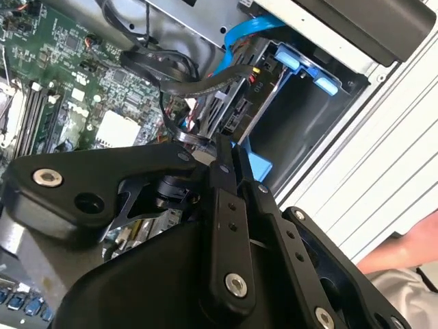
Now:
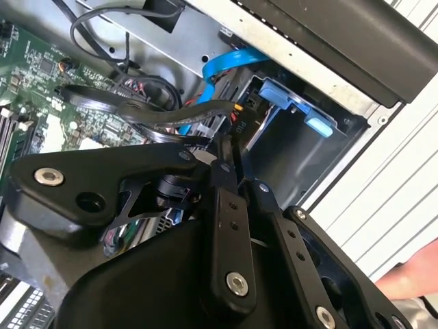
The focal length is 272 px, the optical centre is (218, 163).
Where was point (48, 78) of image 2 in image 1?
[74, 54]
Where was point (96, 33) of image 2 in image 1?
[117, 11]
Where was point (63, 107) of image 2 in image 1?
[87, 81]
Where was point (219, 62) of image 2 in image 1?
[239, 30]
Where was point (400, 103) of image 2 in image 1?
[397, 62]
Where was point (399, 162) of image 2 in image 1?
[399, 132]
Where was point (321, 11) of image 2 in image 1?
out of view
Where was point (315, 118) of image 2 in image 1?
[322, 77]
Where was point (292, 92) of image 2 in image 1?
[303, 56]
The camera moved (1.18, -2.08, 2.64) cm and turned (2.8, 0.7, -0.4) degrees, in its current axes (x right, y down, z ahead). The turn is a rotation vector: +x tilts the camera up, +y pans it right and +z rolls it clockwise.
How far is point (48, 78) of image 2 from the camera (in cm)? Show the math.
Match in image 1: (74, 54)
Lens distortion: small
Without the rotation = (74, 54) rotated by (-2.8, -0.7, 0.4) degrees = (73, 68)
Shift in x = 73 - 48 = 25 px
Pixels from centre = 73 - 218 = -145 px
Depth = (focal length · move right - pixels from centre · move ahead) / shift = (272 · 1.18 - (-145) · 2.64) / 25 = (320.96 - (-382.8)) / 25 = 703.76 / 25 = 28.2 cm
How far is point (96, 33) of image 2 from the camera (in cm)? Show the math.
Match in image 1: (117, 11)
Lens distortion: small
Without the rotation = (117, 11) rotated by (-2.8, -0.7, 0.4) degrees = (117, 27)
Shift in x = 117 - 96 = 21 px
Pixels from centre = 117 - 218 = -101 px
Depth = (focal length · move right - pixels from centre · move ahead) / shift = (272 · 1.18 - (-101) · 2.64) / 21 = (320.96 - (-266.64)) / 21 = 587.6 / 21 = 28.0 cm
